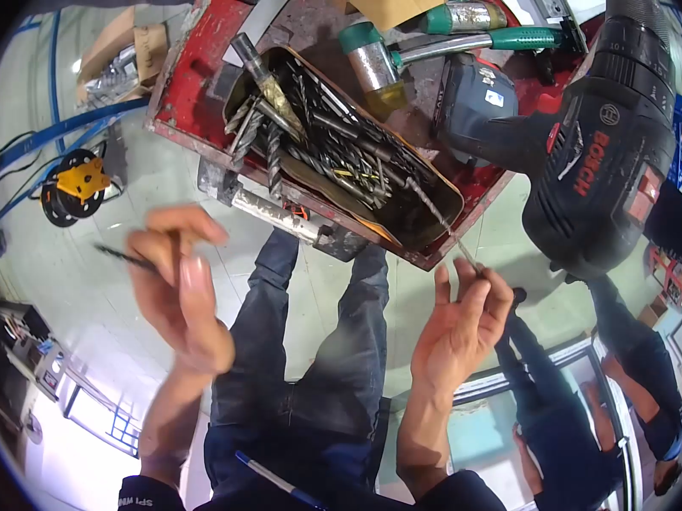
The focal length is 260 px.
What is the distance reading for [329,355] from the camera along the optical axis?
1.705 ft

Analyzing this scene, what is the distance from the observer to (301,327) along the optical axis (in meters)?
1.29

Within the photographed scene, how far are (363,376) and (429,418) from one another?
9.71 inches

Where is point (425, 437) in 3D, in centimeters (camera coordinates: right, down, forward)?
(10.4, 23.4, 26.2)

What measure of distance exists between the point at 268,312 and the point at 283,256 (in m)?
0.21

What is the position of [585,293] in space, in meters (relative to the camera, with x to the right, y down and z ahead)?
(1.793, 0.304, 1.281)

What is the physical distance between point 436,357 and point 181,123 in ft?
1.19

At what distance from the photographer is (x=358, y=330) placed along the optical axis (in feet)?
1.84

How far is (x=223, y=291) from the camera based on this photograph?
3.944 feet

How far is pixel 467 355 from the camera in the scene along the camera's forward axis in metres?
0.20

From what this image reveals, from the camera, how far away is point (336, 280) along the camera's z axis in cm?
119.7

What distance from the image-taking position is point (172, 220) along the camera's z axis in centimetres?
13.5

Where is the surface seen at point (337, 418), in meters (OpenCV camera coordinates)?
(-0.011, 0.298, 0.411)

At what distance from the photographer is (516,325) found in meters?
1.19

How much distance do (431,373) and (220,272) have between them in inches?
44.80

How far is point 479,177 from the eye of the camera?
0.27m

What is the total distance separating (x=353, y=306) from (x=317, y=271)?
0.59 m
